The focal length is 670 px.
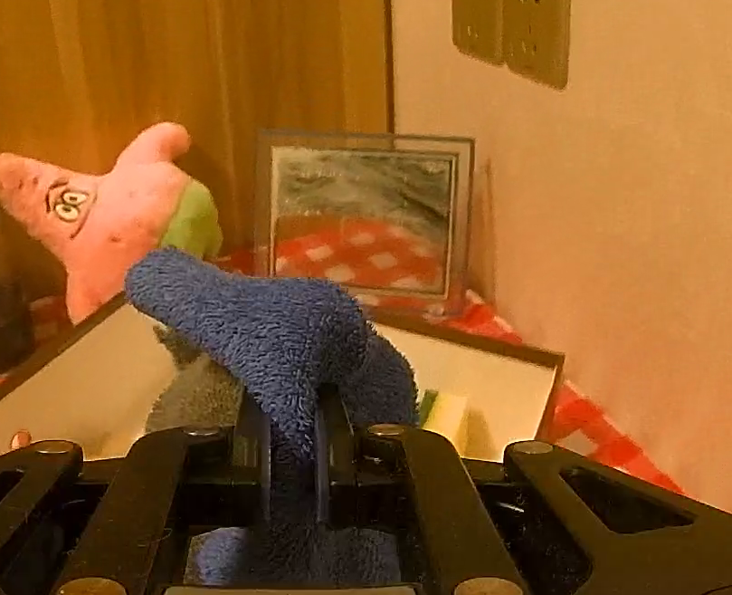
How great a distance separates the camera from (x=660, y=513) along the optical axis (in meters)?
0.077

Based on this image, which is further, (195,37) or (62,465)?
(195,37)

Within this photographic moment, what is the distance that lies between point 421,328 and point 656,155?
20.8cm

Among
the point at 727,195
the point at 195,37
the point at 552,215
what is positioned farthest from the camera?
the point at 195,37

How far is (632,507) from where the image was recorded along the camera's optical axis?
0.080 metres

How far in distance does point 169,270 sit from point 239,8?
60.0 cm

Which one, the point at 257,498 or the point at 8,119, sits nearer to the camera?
the point at 257,498

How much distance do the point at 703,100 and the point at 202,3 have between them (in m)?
0.493

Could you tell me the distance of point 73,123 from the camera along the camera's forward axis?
0.637 meters

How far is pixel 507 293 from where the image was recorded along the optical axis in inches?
26.36

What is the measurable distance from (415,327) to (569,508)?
1.322 feet

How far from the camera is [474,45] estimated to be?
0.598 m

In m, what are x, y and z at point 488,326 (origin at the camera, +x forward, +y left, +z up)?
(0.658, -0.120, -0.029)

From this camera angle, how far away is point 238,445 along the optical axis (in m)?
0.095

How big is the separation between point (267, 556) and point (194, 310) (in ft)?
0.161

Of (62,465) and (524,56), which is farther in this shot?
(524,56)

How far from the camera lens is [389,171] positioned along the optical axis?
0.639 m

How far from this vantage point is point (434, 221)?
25.24 inches

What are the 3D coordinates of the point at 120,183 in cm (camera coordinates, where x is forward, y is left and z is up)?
(62.4, 23.8, 11.0)

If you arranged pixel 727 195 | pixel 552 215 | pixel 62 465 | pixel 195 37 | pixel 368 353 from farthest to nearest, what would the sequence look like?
pixel 195 37 → pixel 552 215 → pixel 727 195 → pixel 368 353 → pixel 62 465

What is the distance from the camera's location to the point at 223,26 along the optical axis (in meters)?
0.658

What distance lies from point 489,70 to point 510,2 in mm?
81

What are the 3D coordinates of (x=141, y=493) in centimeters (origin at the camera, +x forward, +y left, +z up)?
(7.5, 2.6, -2.4)
